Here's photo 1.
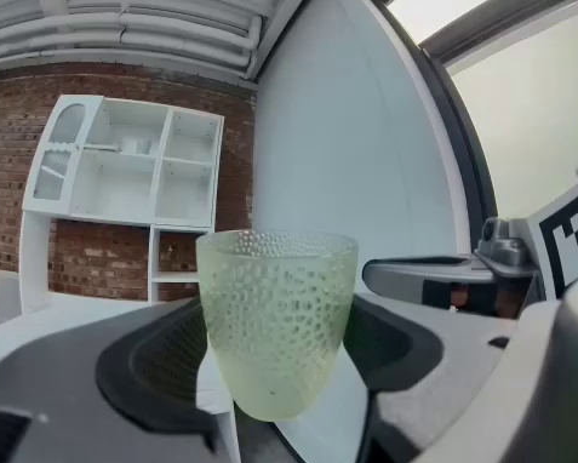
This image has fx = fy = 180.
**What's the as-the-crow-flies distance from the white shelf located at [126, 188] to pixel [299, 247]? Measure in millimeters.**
About 1146mm.

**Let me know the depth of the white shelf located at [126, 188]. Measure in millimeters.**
About 776mm.

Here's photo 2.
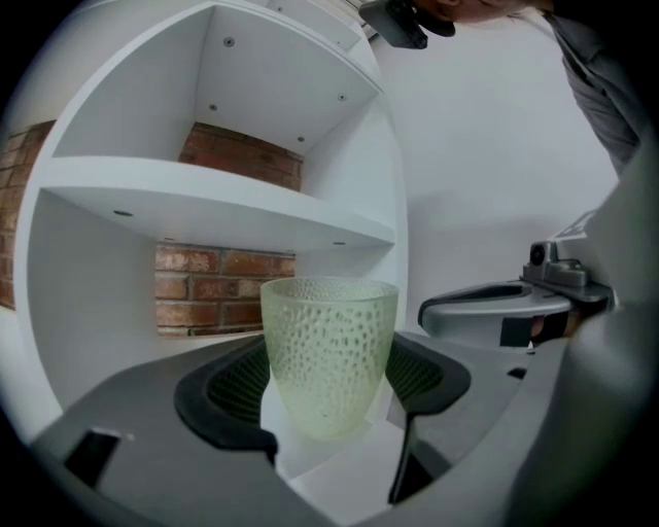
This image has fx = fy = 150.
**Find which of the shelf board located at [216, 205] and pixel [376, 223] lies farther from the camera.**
Pixel [376, 223].

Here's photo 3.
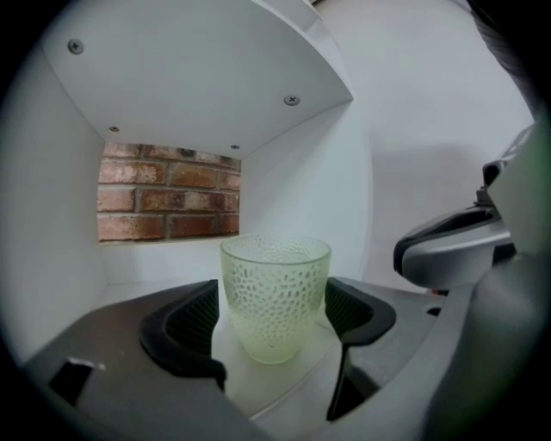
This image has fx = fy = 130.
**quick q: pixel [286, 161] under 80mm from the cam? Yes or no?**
No.

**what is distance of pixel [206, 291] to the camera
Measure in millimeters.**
About 77mm.

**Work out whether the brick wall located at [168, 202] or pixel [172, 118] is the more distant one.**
The brick wall located at [168, 202].

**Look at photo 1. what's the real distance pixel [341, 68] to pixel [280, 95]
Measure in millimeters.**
About 530mm.

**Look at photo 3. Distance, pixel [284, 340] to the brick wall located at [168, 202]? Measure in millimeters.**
About 300mm.

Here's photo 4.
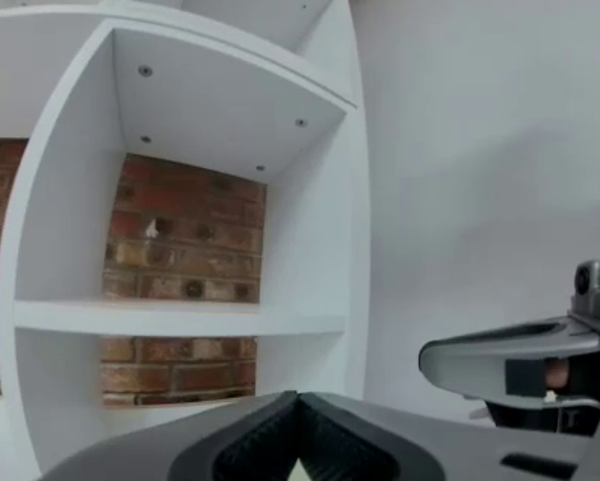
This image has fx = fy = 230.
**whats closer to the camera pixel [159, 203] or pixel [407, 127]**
Pixel [159, 203].

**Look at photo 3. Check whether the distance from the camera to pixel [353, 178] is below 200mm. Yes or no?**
Yes.

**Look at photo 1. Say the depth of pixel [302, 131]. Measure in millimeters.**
About 745mm.

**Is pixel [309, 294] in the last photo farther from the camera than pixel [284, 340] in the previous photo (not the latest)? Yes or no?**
Yes.

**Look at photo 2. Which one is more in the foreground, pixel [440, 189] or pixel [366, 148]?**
Pixel [366, 148].

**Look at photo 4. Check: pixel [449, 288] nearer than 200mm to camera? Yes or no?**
No.

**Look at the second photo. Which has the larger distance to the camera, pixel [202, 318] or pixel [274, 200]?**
Pixel [202, 318].

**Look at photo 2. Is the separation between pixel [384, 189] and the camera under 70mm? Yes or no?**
No.

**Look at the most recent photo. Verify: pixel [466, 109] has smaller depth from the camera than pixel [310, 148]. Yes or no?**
No.

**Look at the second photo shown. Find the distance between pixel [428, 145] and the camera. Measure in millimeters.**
About 386mm.

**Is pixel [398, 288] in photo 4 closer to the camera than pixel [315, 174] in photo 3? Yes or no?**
No.

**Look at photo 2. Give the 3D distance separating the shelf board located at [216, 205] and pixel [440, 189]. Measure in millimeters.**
About 527mm.

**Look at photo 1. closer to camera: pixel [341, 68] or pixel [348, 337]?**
Pixel [348, 337].

